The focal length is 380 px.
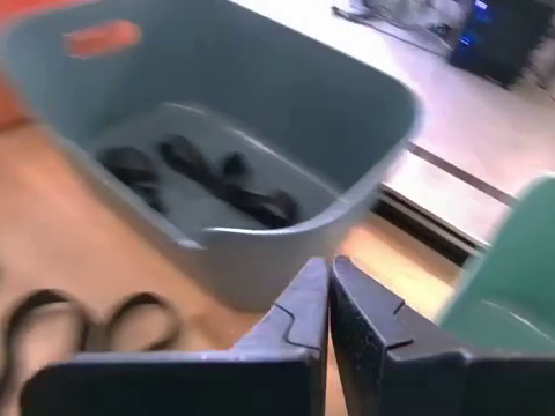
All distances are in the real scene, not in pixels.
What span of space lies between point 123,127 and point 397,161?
0.900 feet

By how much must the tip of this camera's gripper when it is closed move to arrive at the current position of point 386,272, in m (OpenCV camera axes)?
(0.073, 0.033, 0.190)

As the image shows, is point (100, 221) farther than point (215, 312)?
Yes

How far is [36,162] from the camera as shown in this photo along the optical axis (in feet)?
1.131

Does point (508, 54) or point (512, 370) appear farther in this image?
point (508, 54)

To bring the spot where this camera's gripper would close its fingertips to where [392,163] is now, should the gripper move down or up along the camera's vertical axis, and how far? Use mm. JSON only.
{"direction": "up", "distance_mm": 44}

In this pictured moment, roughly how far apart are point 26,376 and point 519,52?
277.2 cm

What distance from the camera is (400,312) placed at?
69 mm

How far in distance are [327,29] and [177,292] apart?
2735 mm

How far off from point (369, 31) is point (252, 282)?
2864mm

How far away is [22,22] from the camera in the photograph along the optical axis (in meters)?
0.272

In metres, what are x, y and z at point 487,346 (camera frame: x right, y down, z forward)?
(0.148, 0.098, 0.255)

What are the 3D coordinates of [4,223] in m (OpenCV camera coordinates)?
(-0.212, 0.012, 0.299)

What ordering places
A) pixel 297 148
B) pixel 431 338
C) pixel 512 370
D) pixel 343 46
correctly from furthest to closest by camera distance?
pixel 343 46 → pixel 297 148 → pixel 431 338 → pixel 512 370

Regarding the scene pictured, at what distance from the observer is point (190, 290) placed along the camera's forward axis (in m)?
0.275

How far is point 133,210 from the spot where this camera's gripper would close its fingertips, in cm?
16.7

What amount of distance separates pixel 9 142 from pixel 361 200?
0.341 meters

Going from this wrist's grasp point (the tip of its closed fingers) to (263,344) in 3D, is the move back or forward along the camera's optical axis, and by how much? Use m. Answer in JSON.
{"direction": "back", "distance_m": 0.050}

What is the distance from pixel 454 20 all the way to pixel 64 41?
3.179 meters

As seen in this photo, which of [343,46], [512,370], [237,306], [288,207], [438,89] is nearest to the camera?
[512,370]

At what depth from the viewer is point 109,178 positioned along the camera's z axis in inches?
9.36

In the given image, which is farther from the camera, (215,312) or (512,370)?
(215,312)

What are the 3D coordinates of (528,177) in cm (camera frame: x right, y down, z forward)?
(123.5, -15.0, 176.8)

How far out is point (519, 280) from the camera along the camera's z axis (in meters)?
0.261

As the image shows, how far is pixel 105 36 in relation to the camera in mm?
329

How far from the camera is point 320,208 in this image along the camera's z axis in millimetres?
331

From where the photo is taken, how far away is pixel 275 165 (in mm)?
363
